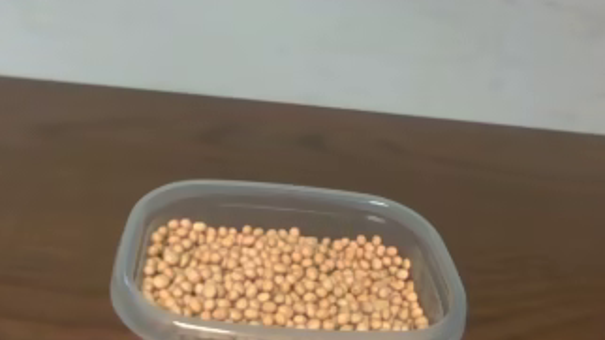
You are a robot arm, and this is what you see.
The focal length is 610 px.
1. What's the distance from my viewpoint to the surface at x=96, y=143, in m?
about 0.500m
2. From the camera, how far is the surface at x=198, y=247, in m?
about 0.309m
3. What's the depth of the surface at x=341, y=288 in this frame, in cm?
about 30.4cm
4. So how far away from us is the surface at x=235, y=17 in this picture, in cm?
about 58.0cm
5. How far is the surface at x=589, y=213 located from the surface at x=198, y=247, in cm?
about 36.4cm
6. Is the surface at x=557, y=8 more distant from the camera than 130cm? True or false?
false
